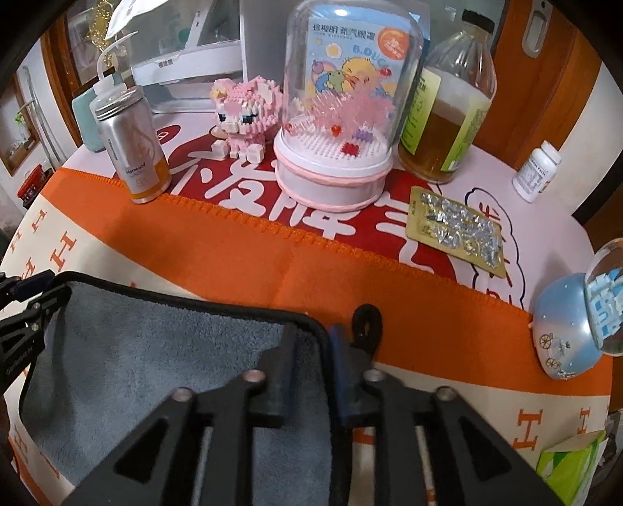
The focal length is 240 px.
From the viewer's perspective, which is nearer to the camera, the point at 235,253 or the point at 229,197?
the point at 235,253

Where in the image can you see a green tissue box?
(572, 463)

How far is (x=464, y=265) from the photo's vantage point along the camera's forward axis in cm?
18.2

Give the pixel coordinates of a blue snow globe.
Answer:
(576, 331)

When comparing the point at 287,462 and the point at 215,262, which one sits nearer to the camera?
the point at 287,462

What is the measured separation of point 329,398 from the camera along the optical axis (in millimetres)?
108

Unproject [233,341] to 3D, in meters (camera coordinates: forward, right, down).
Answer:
(0.129, -0.046, 0.043)

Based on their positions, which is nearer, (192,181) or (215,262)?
(215,262)

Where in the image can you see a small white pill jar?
[535,171]

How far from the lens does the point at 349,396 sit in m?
0.07

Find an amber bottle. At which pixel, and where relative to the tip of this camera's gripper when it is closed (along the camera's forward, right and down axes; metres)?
(448,108), offset (0.021, 0.119, -0.177)

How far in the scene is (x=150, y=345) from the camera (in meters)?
0.12

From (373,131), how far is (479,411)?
0.768 ft

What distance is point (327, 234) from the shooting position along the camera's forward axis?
0.609 ft

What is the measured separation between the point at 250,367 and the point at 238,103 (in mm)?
214

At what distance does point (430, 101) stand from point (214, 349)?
0.26 meters

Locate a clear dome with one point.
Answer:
[342,104]

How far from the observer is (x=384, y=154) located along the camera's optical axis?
0.17m

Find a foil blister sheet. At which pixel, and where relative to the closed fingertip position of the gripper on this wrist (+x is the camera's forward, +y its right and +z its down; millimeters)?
(459,230), offset (64, 137, -72)

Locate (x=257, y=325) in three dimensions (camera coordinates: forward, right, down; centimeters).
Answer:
(13.3, -3.2, 3.4)

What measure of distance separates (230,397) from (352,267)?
127mm

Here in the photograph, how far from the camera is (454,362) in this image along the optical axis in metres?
0.14

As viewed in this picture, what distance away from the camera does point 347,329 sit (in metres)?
0.15
